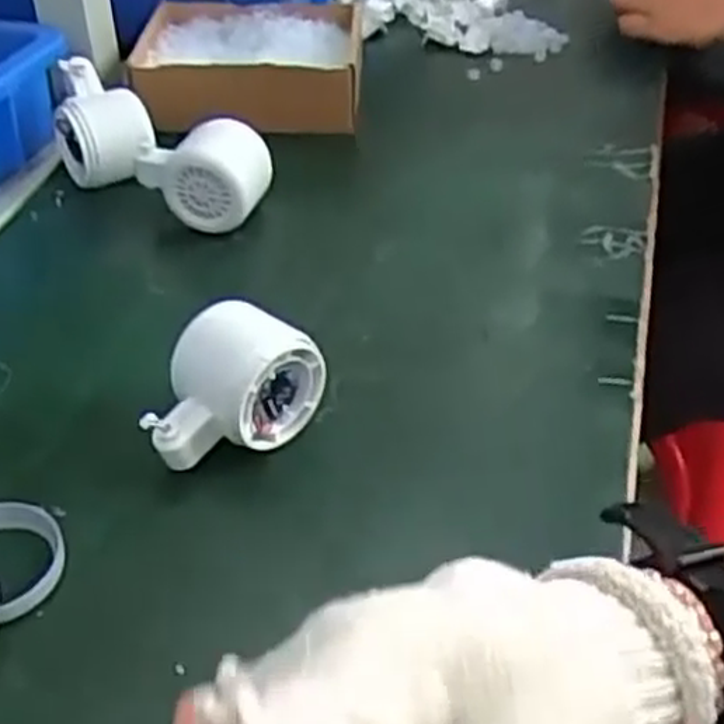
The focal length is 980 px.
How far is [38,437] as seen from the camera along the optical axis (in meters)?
0.492

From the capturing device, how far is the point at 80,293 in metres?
0.584

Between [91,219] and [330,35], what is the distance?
0.270 metres

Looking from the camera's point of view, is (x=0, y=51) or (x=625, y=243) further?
(x=0, y=51)

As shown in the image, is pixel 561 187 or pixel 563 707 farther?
pixel 561 187

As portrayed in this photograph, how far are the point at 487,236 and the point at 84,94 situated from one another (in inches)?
11.65

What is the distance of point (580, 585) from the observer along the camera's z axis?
0.265 meters

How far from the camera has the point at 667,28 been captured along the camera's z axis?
79.6 centimetres

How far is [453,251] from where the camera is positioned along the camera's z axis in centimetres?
59.8

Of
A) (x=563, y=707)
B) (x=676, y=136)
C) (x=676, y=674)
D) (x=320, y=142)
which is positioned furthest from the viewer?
(x=676, y=136)

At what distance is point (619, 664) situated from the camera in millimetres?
244

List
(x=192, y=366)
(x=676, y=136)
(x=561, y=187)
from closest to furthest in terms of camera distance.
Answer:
(x=192, y=366) < (x=561, y=187) < (x=676, y=136)

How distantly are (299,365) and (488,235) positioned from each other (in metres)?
0.212

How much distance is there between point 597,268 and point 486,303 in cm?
7.6

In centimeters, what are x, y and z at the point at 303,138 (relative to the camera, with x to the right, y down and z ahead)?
(-4.3, -16.6, 72.9)

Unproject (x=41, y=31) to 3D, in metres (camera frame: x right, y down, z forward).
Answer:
(-0.233, -0.240, 0.707)

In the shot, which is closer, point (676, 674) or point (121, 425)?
point (676, 674)

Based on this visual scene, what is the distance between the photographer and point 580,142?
72.3 centimetres

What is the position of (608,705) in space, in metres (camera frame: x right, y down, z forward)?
(0.058, 0.081, 0.233)

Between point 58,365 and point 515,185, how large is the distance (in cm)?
32.5

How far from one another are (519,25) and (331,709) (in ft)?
2.587

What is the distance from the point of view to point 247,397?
17.18 inches

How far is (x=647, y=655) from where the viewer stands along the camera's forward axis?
24.9 cm
